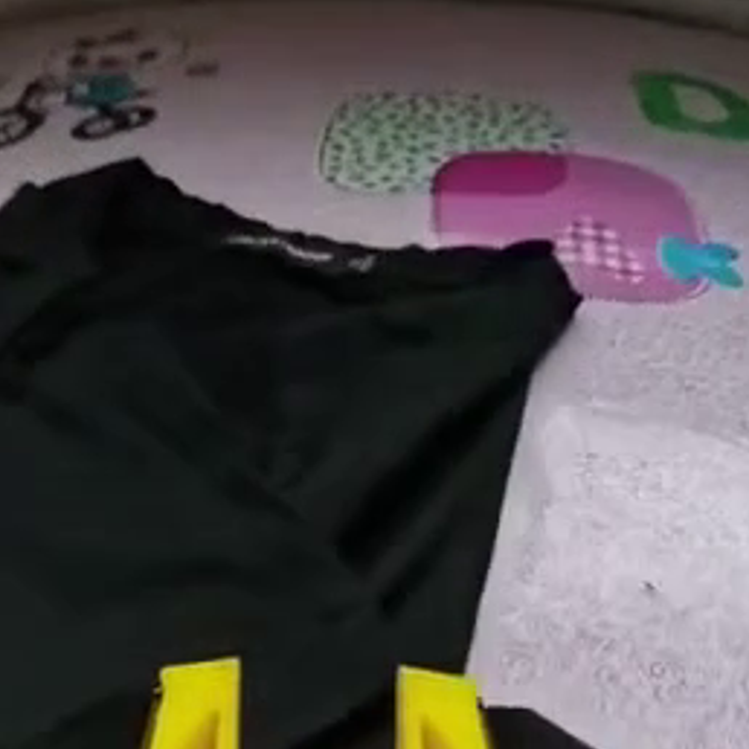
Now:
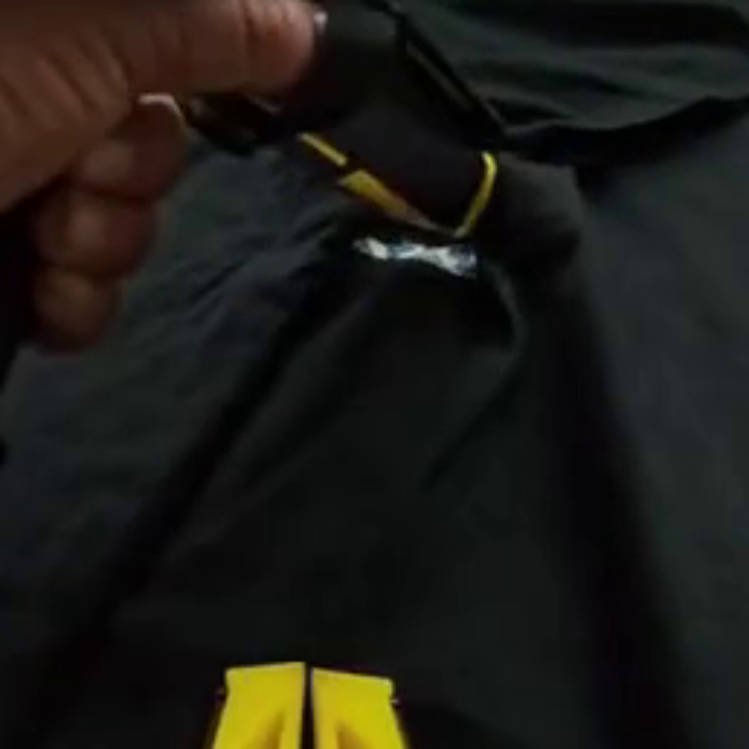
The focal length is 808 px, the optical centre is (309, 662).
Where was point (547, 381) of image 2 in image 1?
out of view
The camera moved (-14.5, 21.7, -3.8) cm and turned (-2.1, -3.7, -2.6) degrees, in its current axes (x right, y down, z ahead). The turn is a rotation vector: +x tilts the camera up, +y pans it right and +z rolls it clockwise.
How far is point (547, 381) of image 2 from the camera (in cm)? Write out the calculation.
Match in image 1: out of view, so can't triangulate
Estimated depth ~ 20.5 cm
